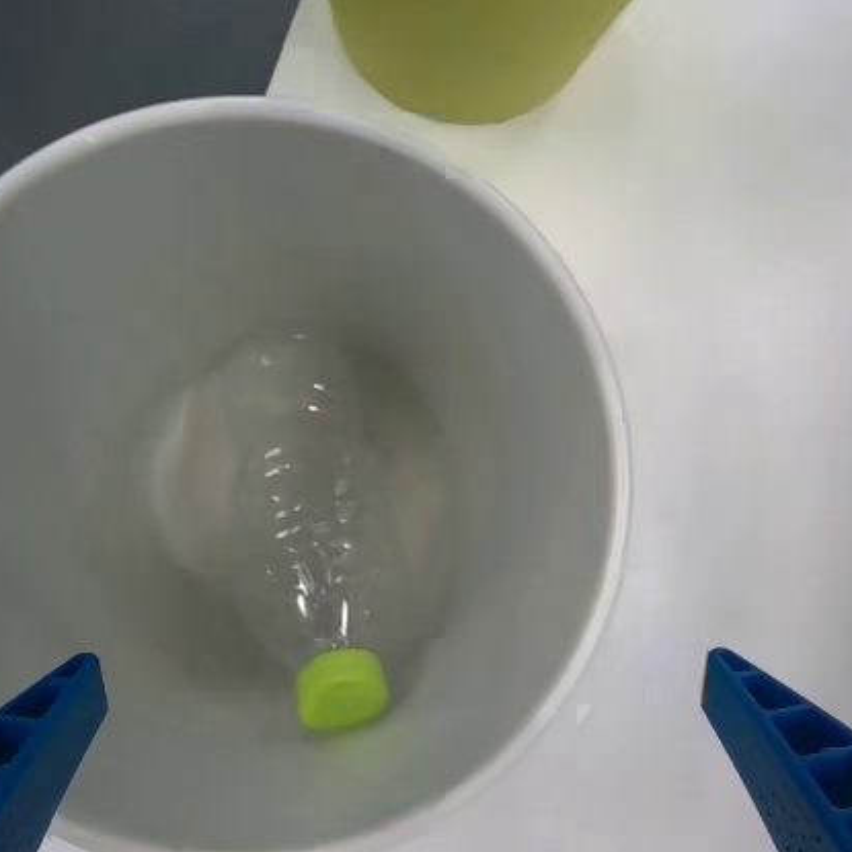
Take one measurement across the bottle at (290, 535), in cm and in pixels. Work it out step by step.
Actual span ≈ 11.2 cm
Endpoints: (182, 566), (386, 509)
Apparent span = √((386 - 182)² + (566 - 509)²) = 212 px
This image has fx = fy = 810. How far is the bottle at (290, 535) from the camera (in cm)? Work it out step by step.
Depth = focal length · actual span / apparent span = 810 · 11.2 / 212 = 42.8 cm
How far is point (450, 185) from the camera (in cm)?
22.5
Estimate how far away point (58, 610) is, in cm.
28.8
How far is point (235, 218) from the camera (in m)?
0.277
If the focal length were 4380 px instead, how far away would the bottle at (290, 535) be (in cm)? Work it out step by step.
Depth = focal length · actual span / apparent span = 4380 · 11.2 / 212 = 231.4 cm
